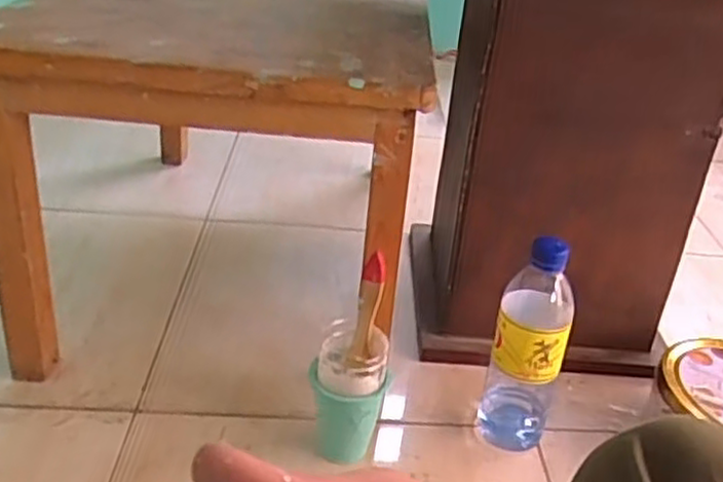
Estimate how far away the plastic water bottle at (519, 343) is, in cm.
70.8
